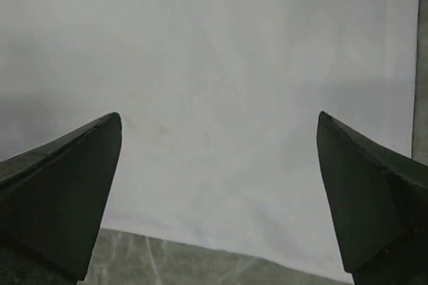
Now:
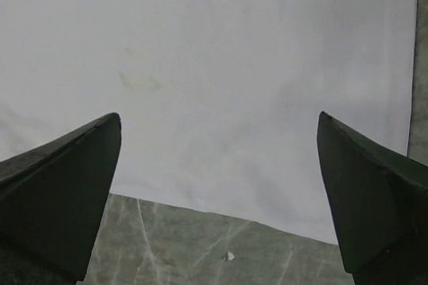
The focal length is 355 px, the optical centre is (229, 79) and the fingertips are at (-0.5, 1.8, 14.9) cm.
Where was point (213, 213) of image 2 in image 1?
[222, 250]
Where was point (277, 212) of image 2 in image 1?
[284, 250]
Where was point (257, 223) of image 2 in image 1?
[265, 260]
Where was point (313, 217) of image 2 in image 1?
[319, 255]
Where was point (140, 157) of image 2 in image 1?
[148, 197]
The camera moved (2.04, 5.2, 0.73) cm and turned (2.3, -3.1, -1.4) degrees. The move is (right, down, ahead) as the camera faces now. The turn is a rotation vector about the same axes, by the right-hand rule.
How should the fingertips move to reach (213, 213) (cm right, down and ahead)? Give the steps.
Same point in image 1: (222, 250)
Lens distortion: small
Corrected for the turn = (222, 250) rotated by (-2.3, 3.1, 1.4) degrees = (237, 268)
Parallax in y = 268 − 213 = 55 px
Pixels from centre = 268 − 79 = 189 px
Depth = (focal length × move down − pixels from centre × move ahead) ÷ parallax = (355 × 5.2 − 189 × 0.73) ÷ 55 = (1846 − 137.97) ÷ 55 = 1708.03 ÷ 55 = 31.1 cm
Right of the camera ≈ -1.5 cm
Down from the camera ≈ 11.9 cm
From the fingertips = (right, down, depth) − fingertips = (-1.5, 11.9, 31.1) − (-0.5, 1.8, 14.9) = (-1.0, 10.1, 16.2) cm
Would the fingertips close on that exact spot? no
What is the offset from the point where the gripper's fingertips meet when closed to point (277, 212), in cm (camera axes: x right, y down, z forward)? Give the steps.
Same point in image 1: (284, 250)
Lens distortion: small
Corrected for the turn = (284, 250) rotated by (-2.3, 3.1, 1.4) degrees = (301, 271)
Parallax in y = 271 − 212 = 59 px
Pixels from centre = 271 − 79 = 192 px
Depth = (focal length × move down − pixels from centre × move ahead) ÷ parallax = (355 × 5.2 − 192 × 0.73) ÷ 59 = (1846 − 140.16) ÷ 59 = 1705.84 ÷ 59 = 28.9 cm
Right of the camera = (x − centre x) × depth ÷ focal length = (277 − 229) × 28.9 ÷ 355 = 3.9 cm
Down from the camera = (y − centre y) × depth ÷ focal length = (212 − 79) × 28.9 ÷ 355 = 10.8 cm
From the fingertips = (right, down, depth) − fingertips = (3.9, 10.8, 28.9) − (-0.5, 1.8, 14.9) = (4.4, 9.0, 14.0) cm
Would the fingertips close on that exact spot? no
